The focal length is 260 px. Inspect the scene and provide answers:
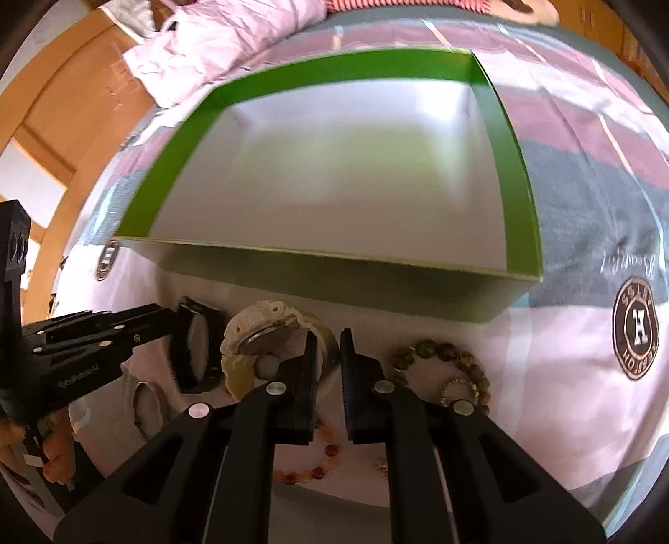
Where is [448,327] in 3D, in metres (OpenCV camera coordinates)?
(0.068, 0.031, 0.135)

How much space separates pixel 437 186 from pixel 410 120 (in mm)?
88

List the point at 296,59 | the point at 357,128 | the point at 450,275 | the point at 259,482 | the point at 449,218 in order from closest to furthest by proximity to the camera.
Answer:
the point at 259,482 → the point at 450,275 → the point at 449,218 → the point at 357,128 → the point at 296,59

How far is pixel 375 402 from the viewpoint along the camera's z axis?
0.237 feet

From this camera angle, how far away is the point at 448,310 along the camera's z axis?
0.120 metres

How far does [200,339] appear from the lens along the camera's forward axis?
0.570ft

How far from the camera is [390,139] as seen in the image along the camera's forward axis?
0.200 meters

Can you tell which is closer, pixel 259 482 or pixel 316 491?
pixel 259 482

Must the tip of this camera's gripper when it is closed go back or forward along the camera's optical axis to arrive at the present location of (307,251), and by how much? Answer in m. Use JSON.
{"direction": "back", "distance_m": 0.035}

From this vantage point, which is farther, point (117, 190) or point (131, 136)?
point (131, 136)

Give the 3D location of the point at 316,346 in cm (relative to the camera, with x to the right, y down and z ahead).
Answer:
(-0.6, 3.1, 10.6)

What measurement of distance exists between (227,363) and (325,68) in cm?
24.9

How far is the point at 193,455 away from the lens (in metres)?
0.045

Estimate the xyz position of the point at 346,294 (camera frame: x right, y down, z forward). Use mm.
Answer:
(9, 12, 136)

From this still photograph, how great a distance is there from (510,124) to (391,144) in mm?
119

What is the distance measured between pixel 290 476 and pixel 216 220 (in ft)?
0.715

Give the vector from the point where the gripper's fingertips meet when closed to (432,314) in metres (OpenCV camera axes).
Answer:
(0.055, -0.014, 0.004)

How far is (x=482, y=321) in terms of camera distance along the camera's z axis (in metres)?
0.125

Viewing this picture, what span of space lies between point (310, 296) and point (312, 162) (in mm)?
124

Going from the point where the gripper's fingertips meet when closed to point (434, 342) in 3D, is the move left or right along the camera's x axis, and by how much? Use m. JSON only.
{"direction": "right", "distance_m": 0.057}

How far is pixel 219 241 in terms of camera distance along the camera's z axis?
0.687 feet

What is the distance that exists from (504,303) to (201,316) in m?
0.192

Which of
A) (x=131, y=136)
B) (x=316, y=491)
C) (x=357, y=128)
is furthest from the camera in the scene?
(x=131, y=136)

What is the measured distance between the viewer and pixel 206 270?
16.7 centimetres

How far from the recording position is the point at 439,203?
0.541 ft

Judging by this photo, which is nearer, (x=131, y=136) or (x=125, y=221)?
(x=125, y=221)

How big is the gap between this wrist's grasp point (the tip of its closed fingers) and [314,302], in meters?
0.041
